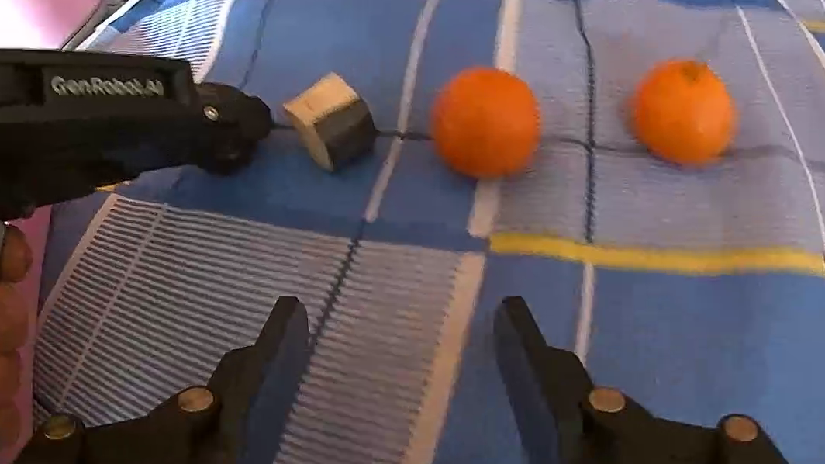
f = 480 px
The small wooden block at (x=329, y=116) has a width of 2.7 cm.
